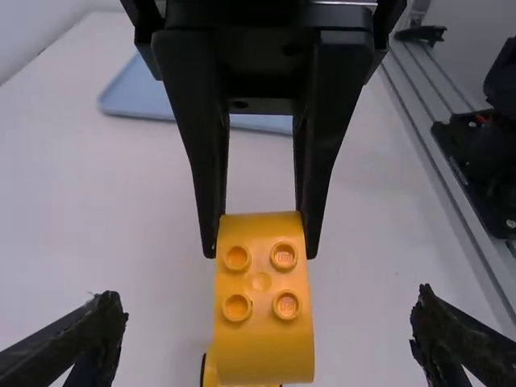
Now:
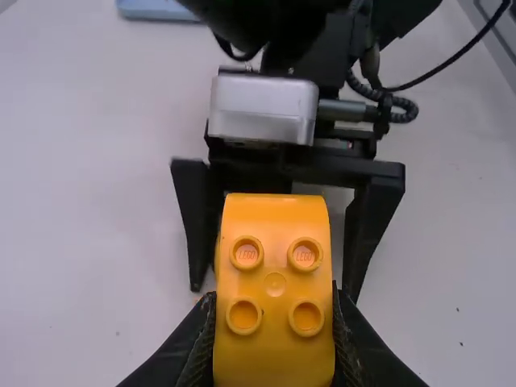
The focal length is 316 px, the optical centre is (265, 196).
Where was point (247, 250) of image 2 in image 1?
moved
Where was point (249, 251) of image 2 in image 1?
moved
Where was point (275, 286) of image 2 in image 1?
moved
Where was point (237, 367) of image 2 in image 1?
moved
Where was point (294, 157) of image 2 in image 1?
hidden
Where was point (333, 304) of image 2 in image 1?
on the gripper
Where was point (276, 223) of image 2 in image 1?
moved
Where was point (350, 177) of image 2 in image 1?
moved
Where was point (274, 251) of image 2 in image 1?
moved
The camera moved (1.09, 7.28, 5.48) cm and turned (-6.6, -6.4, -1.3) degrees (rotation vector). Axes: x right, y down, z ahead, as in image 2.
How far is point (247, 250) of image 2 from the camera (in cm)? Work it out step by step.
Same point in image 1: it moved, so can't triangulate
Estimated depth ≈ 8.9 cm
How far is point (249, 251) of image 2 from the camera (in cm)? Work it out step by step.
Same point in image 1: it moved, so can't triangulate
Estimated depth ≈ 8.8 cm
